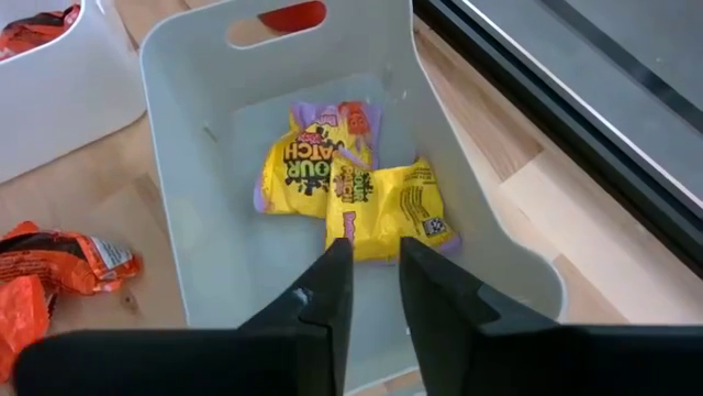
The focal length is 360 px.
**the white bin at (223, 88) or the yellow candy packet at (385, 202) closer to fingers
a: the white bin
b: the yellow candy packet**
b

